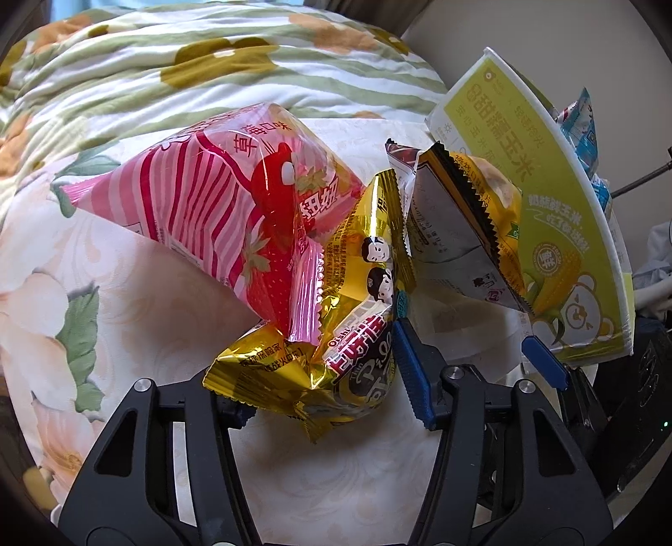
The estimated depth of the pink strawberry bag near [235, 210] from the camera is 7 cm.
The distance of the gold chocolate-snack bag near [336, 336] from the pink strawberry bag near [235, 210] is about 5 cm.
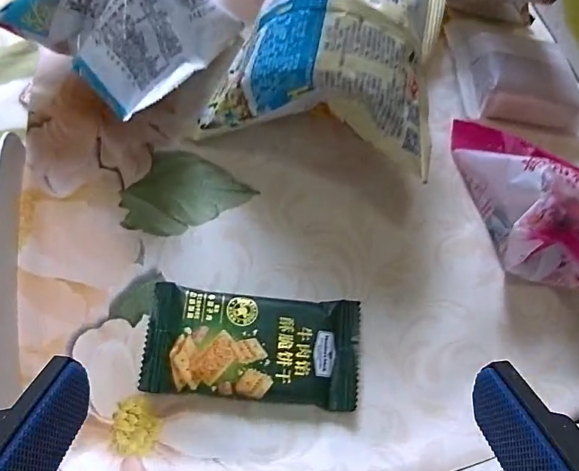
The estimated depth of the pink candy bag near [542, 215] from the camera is 21 cm.
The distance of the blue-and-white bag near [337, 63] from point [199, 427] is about 17 cm.
